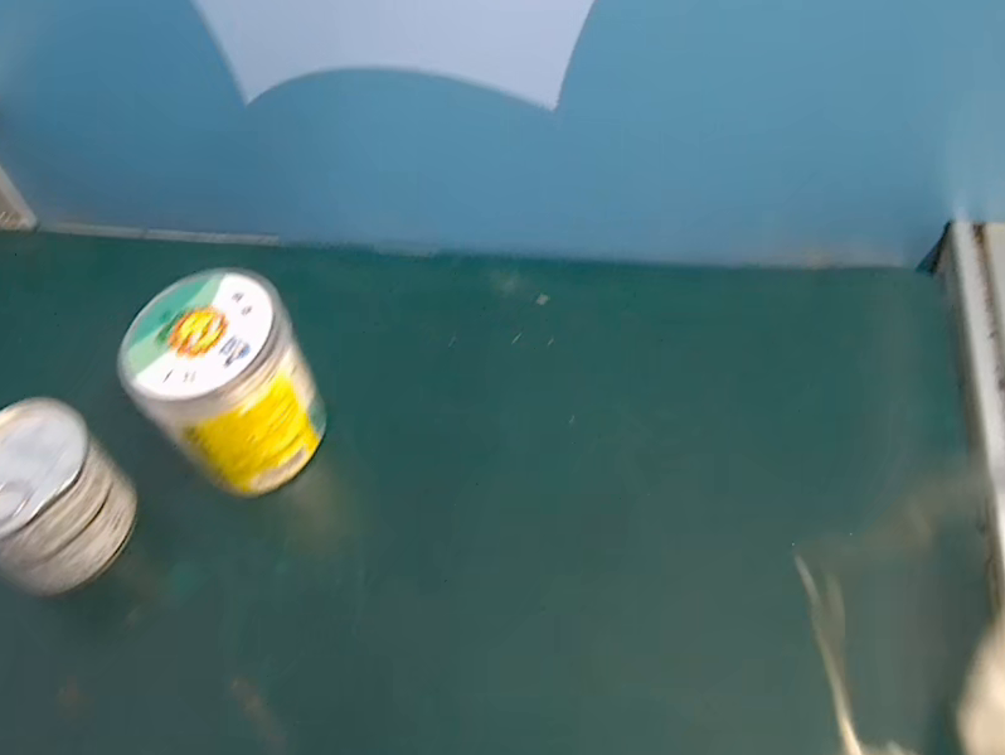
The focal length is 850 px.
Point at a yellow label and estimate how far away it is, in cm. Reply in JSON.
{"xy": [251, 444], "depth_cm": 43.8}
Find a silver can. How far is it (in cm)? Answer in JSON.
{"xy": [32, 497], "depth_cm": 41.0}
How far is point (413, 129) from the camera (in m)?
0.54
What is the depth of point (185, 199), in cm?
61.4
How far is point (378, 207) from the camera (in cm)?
58.7
